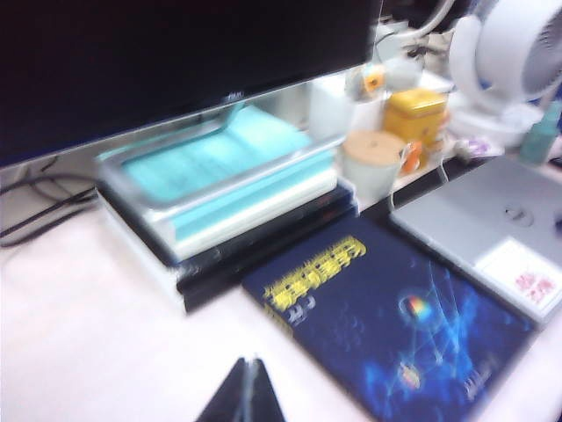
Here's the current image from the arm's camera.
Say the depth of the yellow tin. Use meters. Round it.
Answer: 0.62 meters
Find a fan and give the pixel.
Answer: (509, 54)
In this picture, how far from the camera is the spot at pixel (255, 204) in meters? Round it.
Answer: 0.49 meters
